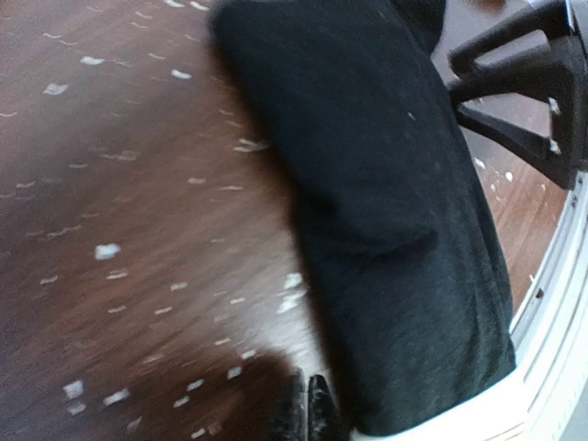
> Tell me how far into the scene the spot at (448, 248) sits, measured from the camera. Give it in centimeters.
around 9.7 cm
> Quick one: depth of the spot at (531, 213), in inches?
around 6.8 in
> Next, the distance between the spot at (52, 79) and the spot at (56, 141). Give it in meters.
around 0.030 m
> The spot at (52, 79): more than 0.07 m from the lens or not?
yes
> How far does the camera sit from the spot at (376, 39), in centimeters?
around 10.2 cm
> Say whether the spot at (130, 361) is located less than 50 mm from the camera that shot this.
no
